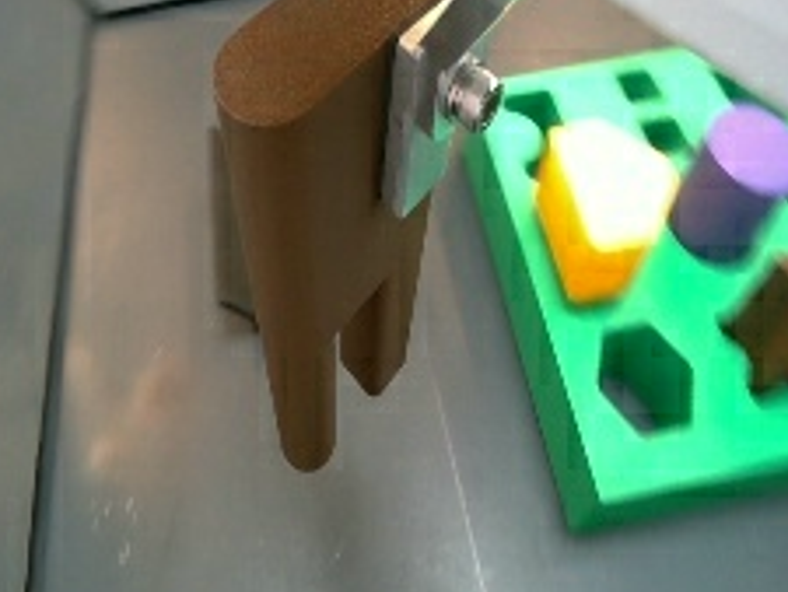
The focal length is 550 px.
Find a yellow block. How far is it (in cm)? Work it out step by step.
Position in the image: (604, 197)
Opposite edges: (536, 194), (656, 234)
Size in pixels = √((656 - 536)² + (234 - 194)²) = 126 px
Actual size ≈ 6.8 cm
Distance from the camera = focal length × actual size / size in pixels = 550 × 6.8 / 126 = 29.7 cm
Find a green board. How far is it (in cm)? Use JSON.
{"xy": [646, 408], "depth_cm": 33.2}
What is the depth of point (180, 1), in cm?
54.4
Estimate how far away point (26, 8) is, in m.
0.48
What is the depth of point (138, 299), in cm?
39.0
